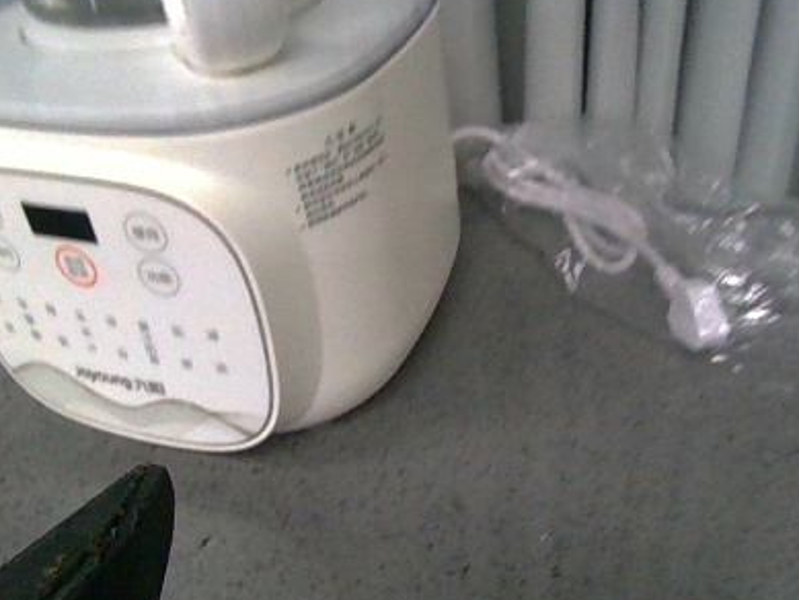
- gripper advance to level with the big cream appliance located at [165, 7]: 0.221 m
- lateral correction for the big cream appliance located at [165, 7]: Left
